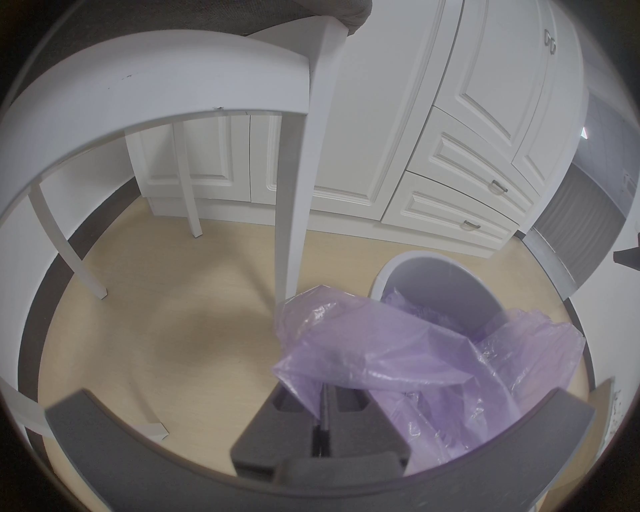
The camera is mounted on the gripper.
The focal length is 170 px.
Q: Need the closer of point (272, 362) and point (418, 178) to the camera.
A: point (272, 362)
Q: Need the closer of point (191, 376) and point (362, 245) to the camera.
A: point (191, 376)
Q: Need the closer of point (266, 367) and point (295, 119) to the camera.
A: point (295, 119)
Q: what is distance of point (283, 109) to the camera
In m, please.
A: 0.079 metres
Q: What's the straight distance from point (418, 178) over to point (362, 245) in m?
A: 0.270 metres
